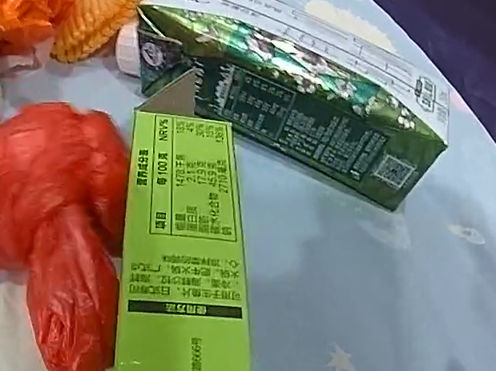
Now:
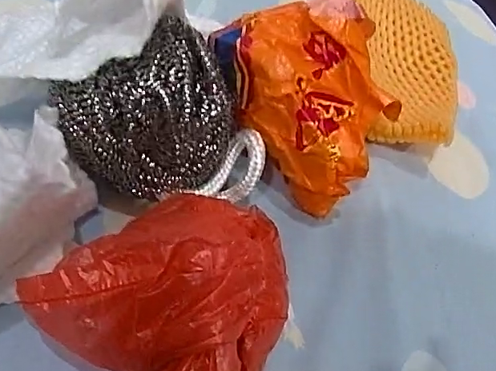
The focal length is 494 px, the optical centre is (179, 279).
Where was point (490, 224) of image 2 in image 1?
hidden
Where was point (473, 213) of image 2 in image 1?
hidden
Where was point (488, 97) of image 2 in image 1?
out of view
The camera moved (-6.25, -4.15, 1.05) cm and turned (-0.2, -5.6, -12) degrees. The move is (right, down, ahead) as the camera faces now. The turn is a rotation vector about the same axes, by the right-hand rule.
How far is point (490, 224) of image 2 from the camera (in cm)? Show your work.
Match in image 1: hidden, so can't triangulate
Depth by eye: about 19.0 cm
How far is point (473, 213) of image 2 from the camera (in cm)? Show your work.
Match in image 1: hidden, so can't triangulate
Depth by eye: about 19.1 cm
